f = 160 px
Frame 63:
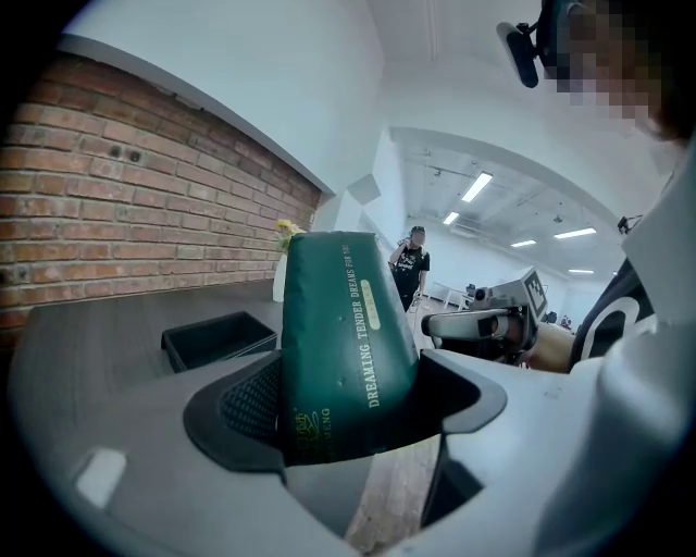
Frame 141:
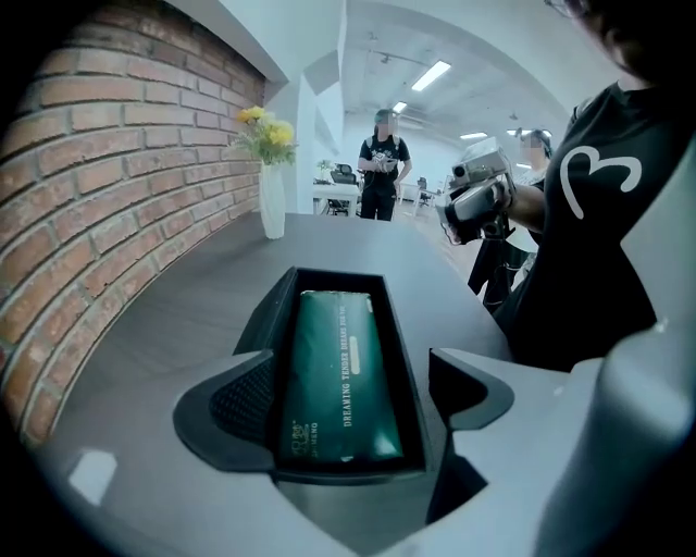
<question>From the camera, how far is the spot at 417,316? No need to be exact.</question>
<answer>27 cm</answer>
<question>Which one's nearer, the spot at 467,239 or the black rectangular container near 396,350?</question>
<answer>the black rectangular container near 396,350</answer>
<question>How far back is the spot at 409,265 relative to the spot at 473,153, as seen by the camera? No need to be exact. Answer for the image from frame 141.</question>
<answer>22 cm</answer>
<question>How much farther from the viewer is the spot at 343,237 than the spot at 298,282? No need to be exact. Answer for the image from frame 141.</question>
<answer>31 cm</answer>
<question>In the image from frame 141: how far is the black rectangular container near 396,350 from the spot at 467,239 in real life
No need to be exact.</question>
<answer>21 cm</answer>
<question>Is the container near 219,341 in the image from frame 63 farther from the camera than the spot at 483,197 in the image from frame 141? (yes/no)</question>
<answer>yes</answer>
